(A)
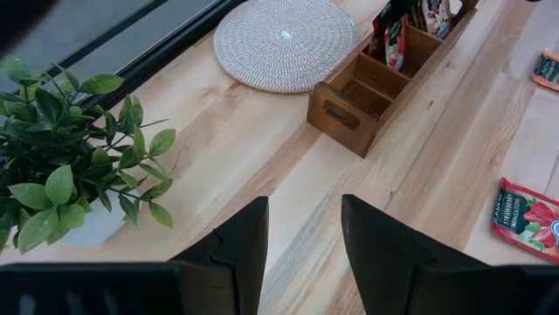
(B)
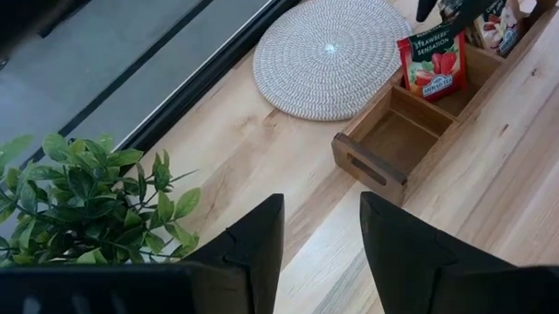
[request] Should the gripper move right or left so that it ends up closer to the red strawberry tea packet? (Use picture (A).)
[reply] right
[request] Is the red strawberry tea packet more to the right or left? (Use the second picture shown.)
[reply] right
